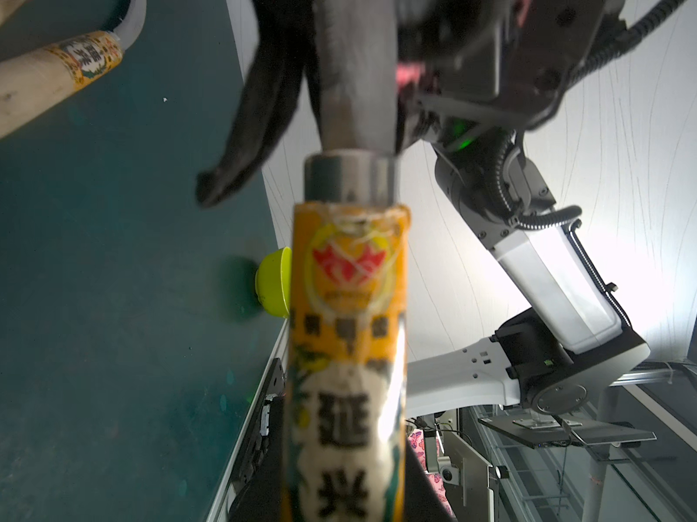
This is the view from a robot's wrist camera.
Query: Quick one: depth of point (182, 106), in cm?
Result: The depth is 29.8 cm.
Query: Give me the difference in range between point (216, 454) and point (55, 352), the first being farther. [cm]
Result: Looks like 14.3 cm.
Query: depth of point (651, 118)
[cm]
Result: Maybe 55.7 cm.
